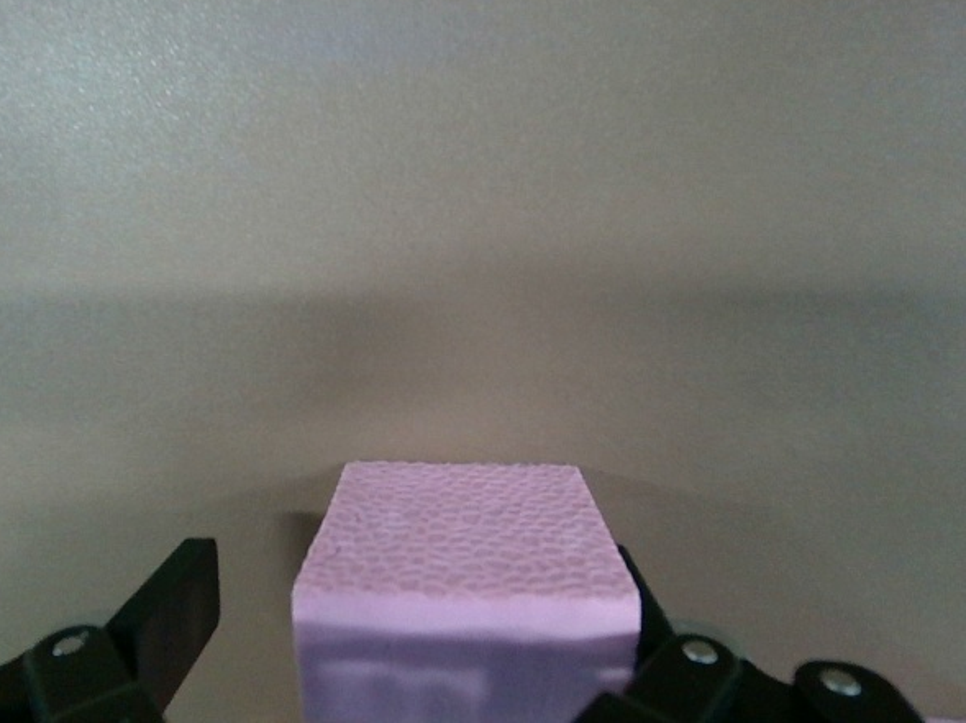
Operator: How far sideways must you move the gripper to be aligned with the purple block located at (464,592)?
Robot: 0.014 m right.
